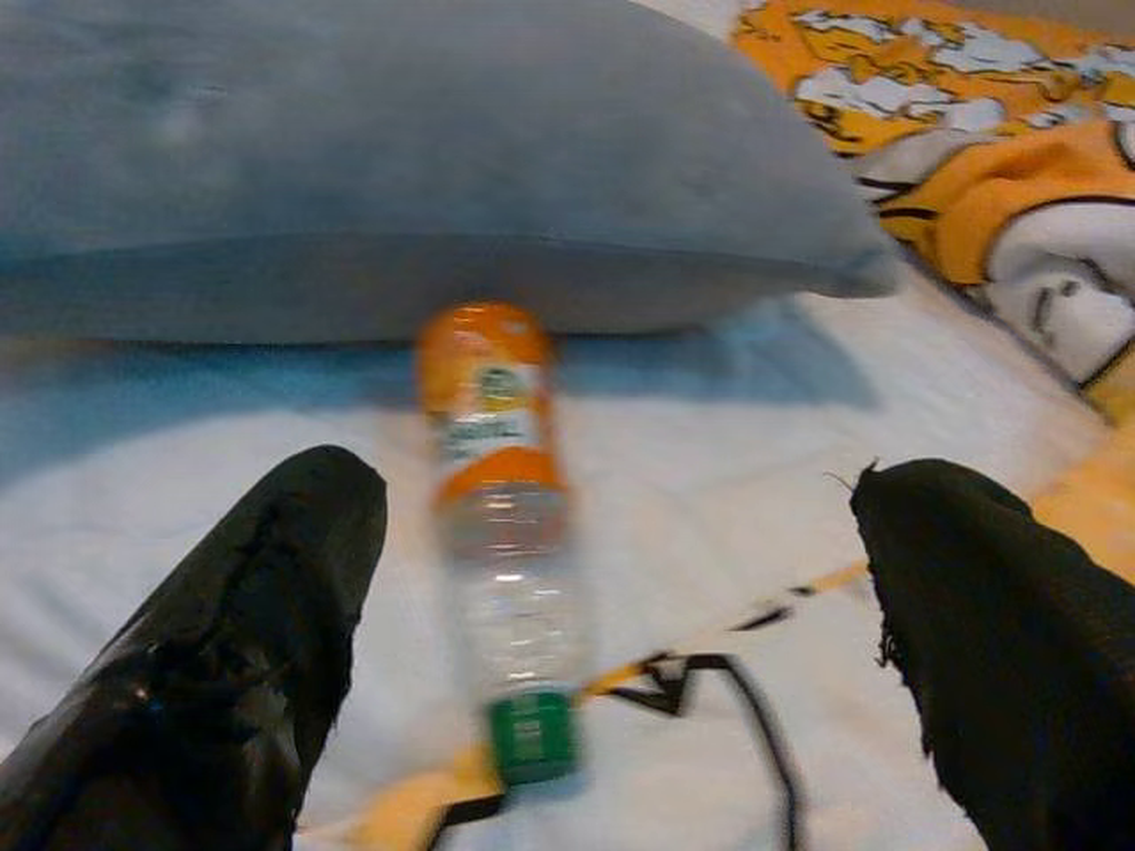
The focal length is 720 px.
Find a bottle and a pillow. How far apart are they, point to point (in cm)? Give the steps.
Bottle: pixel (502, 506), depth ≈ 25.9 cm
Pillow: pixel (231, 169), depth ≈ 25.0 cm
Offset across the image ≈ 15.1 cm
Depth offset = 25.9 − 25.0 = 0.9 cm
Total distance = √(offset across the image² + depth offset²) = √(15.1² + 0.9²) = 15.1 cm
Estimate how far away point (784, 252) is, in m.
0.30
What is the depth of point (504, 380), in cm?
28.5
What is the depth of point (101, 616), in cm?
26.9
